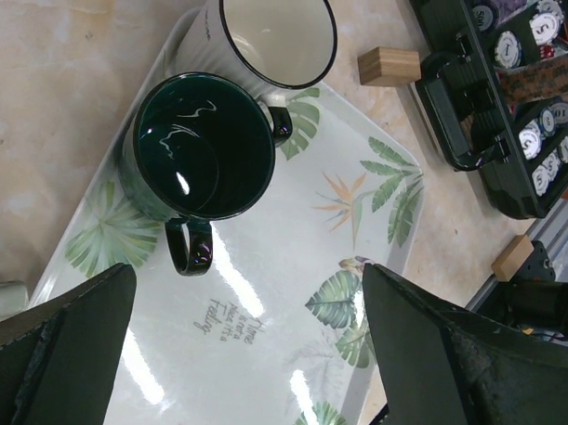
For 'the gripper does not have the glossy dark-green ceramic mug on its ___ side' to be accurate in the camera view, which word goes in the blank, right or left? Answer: right
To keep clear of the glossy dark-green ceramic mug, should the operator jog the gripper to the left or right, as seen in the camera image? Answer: right
